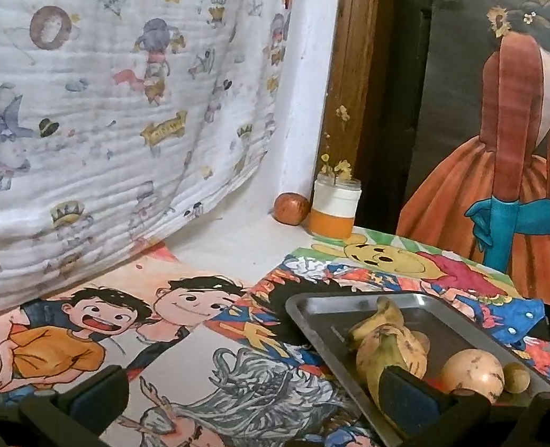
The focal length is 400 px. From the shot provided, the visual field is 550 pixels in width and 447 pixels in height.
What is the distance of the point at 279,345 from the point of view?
12.41 inches

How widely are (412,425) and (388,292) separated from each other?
0.349 m

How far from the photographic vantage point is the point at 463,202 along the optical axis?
2.862ft

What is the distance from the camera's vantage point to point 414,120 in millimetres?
886

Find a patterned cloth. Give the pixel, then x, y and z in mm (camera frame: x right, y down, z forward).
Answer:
(38, 92), at (-168, -101, 237)

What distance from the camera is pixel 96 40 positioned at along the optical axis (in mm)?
269

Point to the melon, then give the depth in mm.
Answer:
(472, 376), 237 mm

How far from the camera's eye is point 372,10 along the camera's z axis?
2.231 feet

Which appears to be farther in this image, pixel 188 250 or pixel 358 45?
pixel 358 45

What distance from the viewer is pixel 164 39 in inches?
13.54

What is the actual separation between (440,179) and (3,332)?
90.7 centimetres

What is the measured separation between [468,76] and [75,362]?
0.951m

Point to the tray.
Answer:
(314, 325)

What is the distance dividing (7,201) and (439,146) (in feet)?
2.894

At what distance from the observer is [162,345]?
290 millimetres

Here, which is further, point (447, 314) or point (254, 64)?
point (254, 64)

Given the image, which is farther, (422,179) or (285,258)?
(422,179)

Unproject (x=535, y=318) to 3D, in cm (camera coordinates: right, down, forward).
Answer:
(34.5, 11.1, 42.1)

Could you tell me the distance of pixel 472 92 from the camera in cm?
81.8

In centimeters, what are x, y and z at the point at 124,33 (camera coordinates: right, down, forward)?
(-12.6, -16.9, 29.4)
